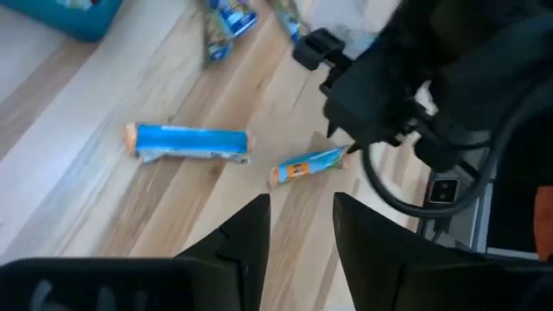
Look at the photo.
Q: Which of the two, the point at (x=53, y=181) or the point at (x=158, y=69), is further from the camera?
A: The point at (x=158, y=69).
Q: what is distance of the point at (x=449, y=39) to the camera
(in inches)
A: 6 inches.
Q: The point at (x=176, y=25) is how far from the camera, in inches?
A: 13 inches.
Q: the point at (x=183, y=226) further than 30 inches from cam
Answer yes or no.
A: No.
Q: Say the depth of the point at (x=279, y=166). (in inches)
A: 13 inches.
Q: Tell me the distance from the viewpoint to the point at (x=283, y=289). (in inches)
A: 13 inches.
Q: Estimate the distance that separates the point at (x=53, y=181) and the point at (x=183, y=226). (in inches)
A: 5 inches.
